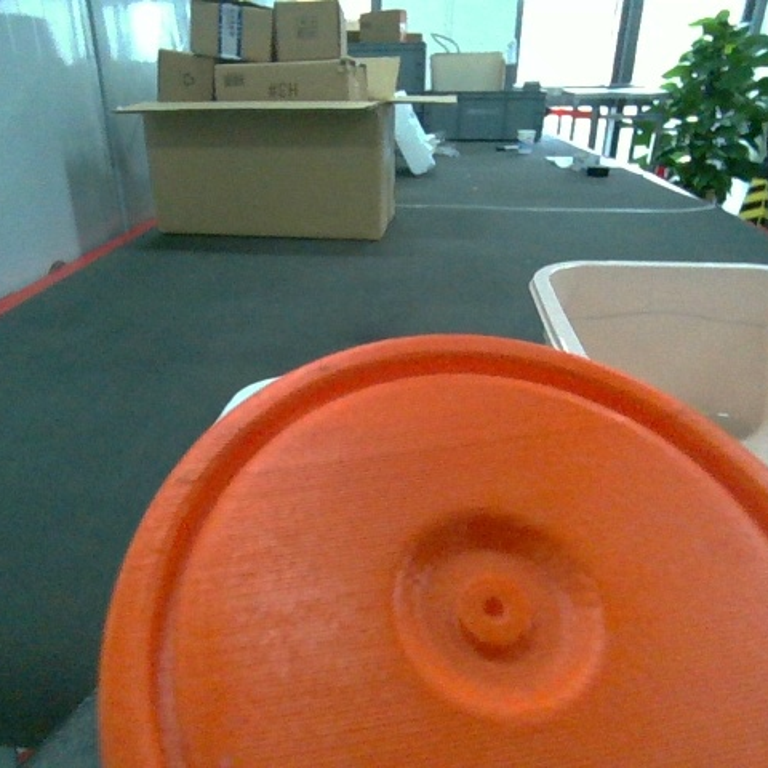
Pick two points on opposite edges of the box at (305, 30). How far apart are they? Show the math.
True size ≈ 12.6 cm
Edge pixels: (276, 30), (344, 30)
Size in pixels = 344 - 276 = 68 px
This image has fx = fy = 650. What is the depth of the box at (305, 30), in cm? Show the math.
Depth = focal length × true size / size in pixels = 650 × 12.6 / 68 = 120.4 cm
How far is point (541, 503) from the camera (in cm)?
8.2
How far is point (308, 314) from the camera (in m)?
0.889
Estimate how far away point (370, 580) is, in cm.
7.7
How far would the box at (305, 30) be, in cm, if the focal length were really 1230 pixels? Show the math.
Depth = focal length × true size / size in pixels = 1230 × 12.6 / 68 = 227.9 cm
